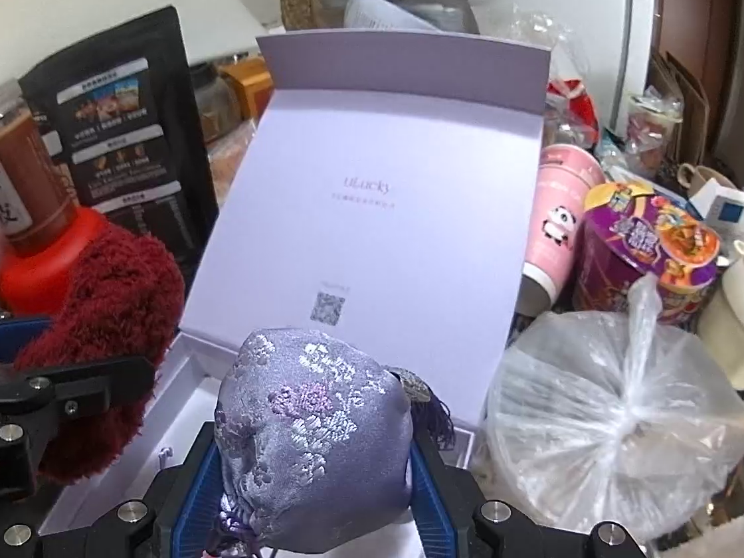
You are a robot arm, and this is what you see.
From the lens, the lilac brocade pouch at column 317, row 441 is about 3.6 inches away.
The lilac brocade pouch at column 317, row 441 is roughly 2.0 inches across.
